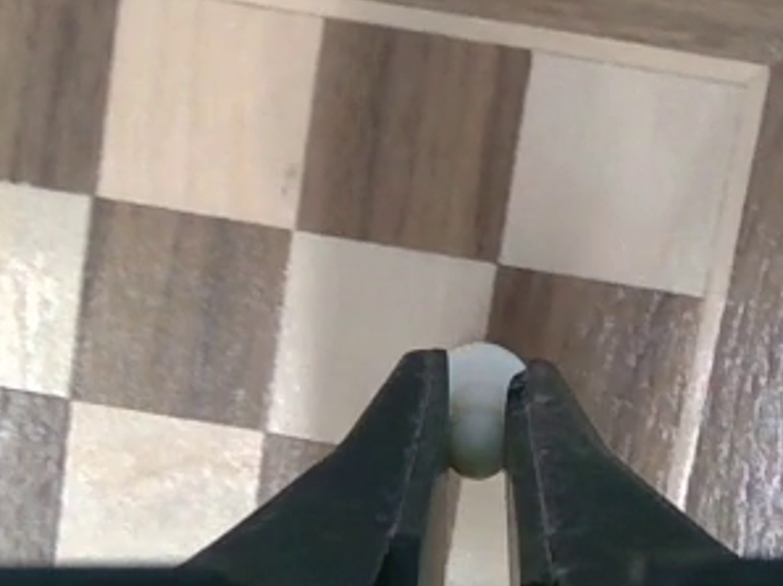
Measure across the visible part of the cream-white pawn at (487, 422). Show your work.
Real size: about 1.7 cm
Edge pixels: (487, 345), (487, 476)
Size in pixels = 476 - 345 = 131 px
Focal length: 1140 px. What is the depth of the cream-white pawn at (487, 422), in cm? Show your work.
Depth = focal length * real size / size in pixels = 1140 * 1.7 / 131 = 14.8 cm
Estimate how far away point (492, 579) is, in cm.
17.2
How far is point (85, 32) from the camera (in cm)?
16.2
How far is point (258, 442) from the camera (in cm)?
16.9
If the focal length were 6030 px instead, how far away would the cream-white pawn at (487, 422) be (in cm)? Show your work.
Depth = focal length * real size / size in pixels = 6030 * 1.7 / 131 = 78.3 cm
